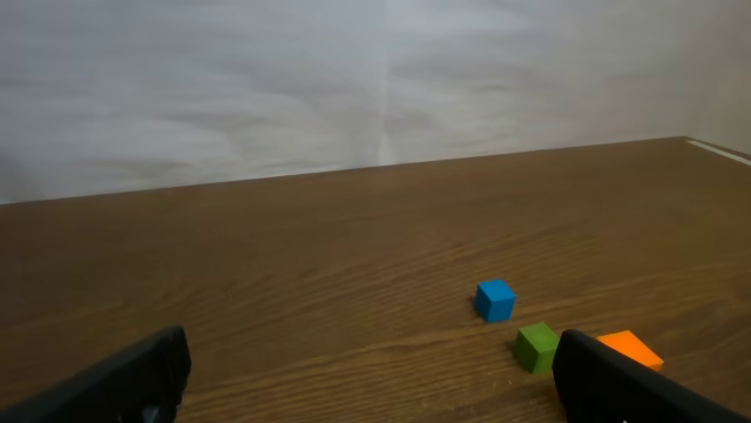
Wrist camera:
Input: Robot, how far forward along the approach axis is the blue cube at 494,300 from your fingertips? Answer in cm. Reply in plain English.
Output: The gripper's remaining advance to be level with the blue cube at 494,300 is 21.0 cm.
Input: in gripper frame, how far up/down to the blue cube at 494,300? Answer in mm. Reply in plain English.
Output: The up/down move of the end effector in its own frame that lines it up with the blue cube at 494,300 is 152 mm down.
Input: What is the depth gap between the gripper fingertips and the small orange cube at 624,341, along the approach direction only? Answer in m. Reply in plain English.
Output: The gripper's remaining advance to be level with the small orange cube at 624,341 is 0.121 m.
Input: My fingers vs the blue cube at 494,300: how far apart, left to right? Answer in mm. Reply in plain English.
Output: I need to move sideways to line up with the blue cube at 494,300, and the move is 103 mm to the right.
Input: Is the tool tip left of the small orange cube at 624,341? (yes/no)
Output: yes
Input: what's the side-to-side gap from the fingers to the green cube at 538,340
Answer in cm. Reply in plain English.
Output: For the fingers to line up with the green cube at 538,340, the hand should shift 12.8 cm to the right.
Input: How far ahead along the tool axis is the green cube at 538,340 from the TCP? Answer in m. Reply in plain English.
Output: The approach-axis offset between the TCP and the green cube at 538,340 is 0.167 m.
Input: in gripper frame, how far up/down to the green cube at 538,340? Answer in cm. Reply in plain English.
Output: The TCP, moving up or down in gripper coordinates to center on the green cube at 538,340, needs to go 15.6 cm down.
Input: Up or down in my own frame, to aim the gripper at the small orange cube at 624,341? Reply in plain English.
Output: To aim directly at the small orange cube at 624,341, the end effector must shift, in its own frame, down.
